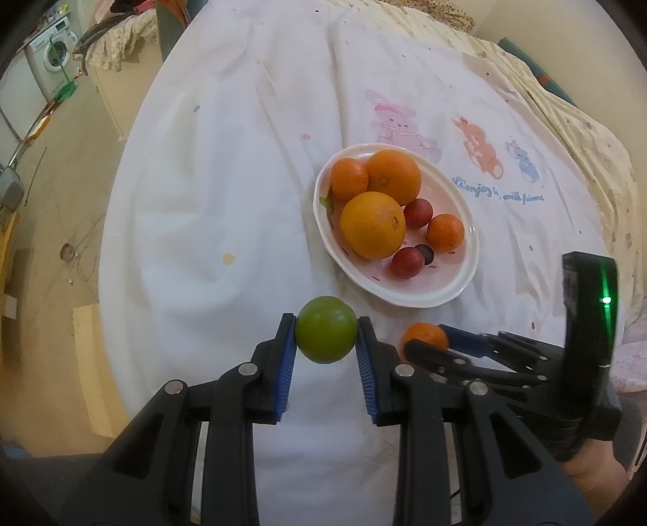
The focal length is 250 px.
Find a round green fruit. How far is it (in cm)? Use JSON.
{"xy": [326, 324], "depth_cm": 10.6}
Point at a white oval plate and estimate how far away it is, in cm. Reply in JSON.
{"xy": [441, 280], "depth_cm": 24.4}
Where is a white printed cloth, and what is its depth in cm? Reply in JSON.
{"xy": [212, 247], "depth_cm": 18.9}
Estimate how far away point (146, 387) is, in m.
0.142
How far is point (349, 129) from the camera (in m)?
0.292
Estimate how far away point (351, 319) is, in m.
0.112
